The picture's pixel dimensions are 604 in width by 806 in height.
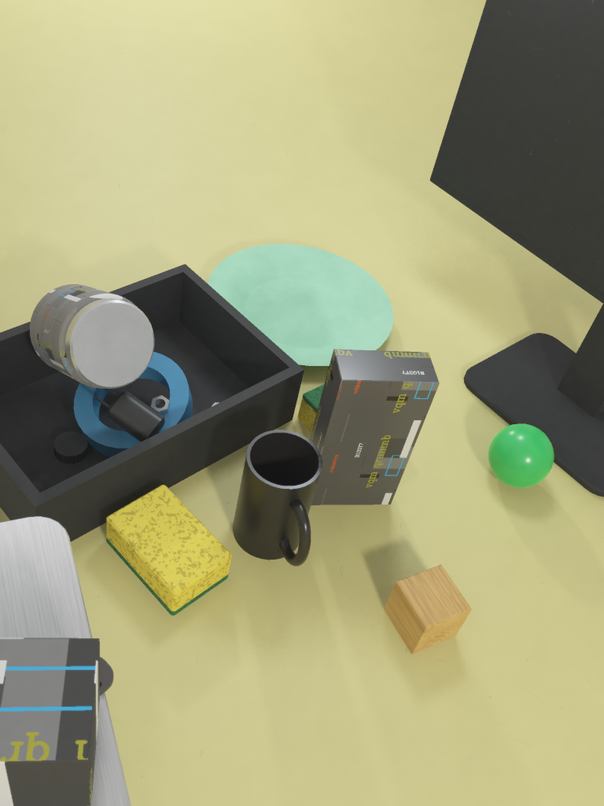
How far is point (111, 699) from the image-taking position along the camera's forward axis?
654mm

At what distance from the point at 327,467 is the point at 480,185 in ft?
1.300

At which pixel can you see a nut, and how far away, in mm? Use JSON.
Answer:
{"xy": [158, 401], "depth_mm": 805}

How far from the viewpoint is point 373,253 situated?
114.1 centimetres

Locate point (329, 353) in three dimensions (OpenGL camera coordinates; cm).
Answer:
(3.2, 5.8, -96.7)

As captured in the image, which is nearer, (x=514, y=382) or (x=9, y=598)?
(x=9, y=598)

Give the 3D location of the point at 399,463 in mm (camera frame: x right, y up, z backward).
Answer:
(93, -57, -790)

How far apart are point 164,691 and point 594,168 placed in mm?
639

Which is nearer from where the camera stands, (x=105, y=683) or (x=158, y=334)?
(x=105, y=683)

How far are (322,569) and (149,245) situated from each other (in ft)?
1.668

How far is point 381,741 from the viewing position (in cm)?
66.7

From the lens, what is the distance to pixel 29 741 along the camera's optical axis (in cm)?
40.9

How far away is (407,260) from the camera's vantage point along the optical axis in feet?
3.748

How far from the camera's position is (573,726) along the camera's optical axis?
2.313 ft

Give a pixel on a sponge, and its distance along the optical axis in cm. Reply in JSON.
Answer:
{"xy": [167, 549], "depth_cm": 71.5}

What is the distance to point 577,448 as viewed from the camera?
0.927 meters

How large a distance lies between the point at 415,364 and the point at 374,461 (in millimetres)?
109

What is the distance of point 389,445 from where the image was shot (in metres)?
0.768

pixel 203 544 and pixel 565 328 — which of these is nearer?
pixel 203 544
